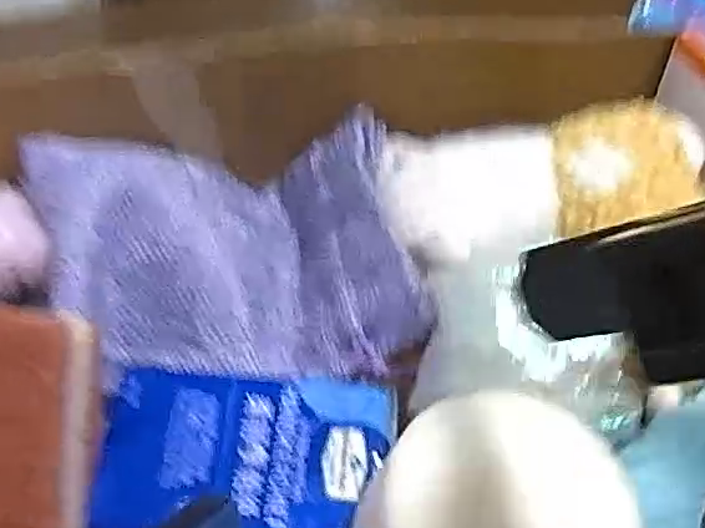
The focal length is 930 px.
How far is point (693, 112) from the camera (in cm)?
31.2
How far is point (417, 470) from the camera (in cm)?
17.7
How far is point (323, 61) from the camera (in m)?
0.290
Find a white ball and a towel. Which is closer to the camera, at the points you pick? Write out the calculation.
White ball: at (495, 526), depth ≈ 17.1 cm
Towel: at (191, 267), depth ≈ 25.2 cm
Depths: 17.1 < 25.2
Closer: white ball
